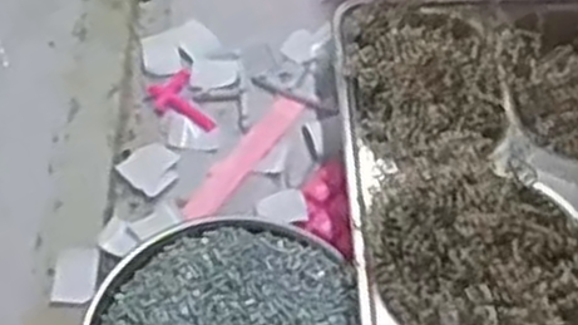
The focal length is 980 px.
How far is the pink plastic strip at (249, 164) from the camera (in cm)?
51.9
